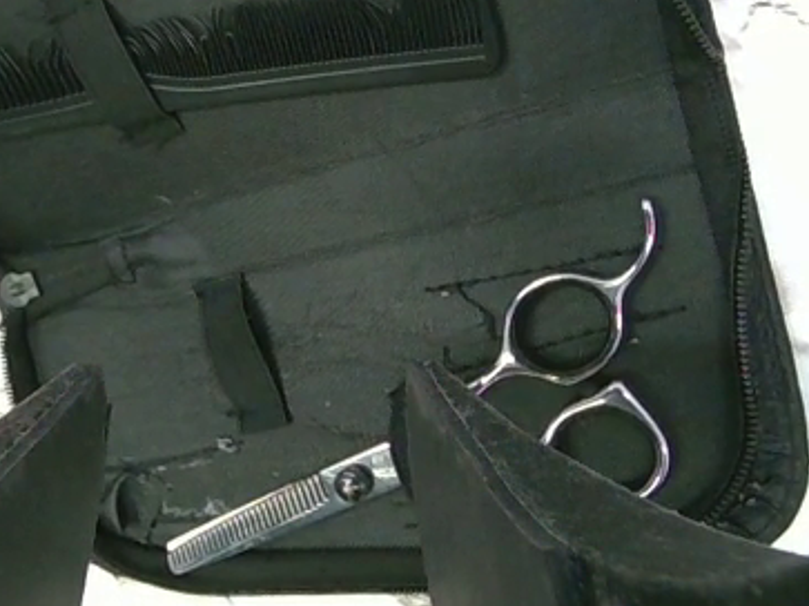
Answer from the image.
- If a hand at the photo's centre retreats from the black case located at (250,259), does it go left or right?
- Right
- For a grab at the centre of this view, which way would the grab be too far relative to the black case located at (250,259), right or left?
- Right
